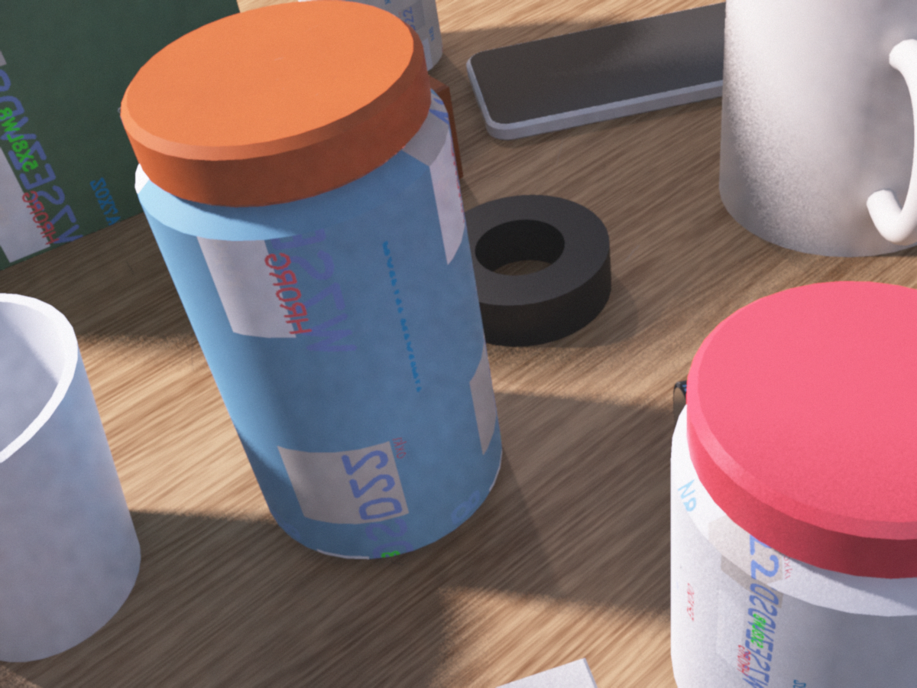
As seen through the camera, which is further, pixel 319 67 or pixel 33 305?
pixel 33 305

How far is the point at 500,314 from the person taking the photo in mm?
349

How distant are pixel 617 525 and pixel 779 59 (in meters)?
0.158

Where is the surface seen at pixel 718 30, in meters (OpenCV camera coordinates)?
(0.121, -0.146, 0.485)

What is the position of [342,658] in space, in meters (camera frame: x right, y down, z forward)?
(-0.031, 0.084, 0.279)

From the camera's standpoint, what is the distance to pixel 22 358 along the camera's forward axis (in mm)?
293

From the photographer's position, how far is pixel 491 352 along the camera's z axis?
358 millimetres

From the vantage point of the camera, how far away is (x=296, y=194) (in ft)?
0.704

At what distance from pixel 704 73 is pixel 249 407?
287 mm

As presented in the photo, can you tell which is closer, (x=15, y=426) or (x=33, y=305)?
(x=33, y=305)

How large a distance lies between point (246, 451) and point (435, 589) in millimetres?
65

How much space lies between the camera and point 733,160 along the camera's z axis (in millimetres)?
379

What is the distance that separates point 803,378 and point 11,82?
32.7 cm

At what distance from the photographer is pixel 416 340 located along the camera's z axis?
0.817 ft

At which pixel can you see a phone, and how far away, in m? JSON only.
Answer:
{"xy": [601, 73], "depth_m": 0.470}

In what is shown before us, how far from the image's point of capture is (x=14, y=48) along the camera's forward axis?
0.390 metres

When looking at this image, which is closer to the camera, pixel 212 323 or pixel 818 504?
pixel 818 504

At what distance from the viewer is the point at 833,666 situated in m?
0.193
